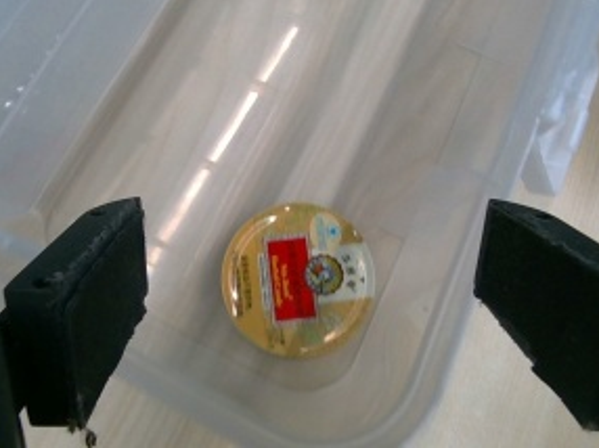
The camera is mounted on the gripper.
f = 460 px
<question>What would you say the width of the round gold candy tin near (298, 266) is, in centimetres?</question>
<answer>6.8 centimetres</answer>
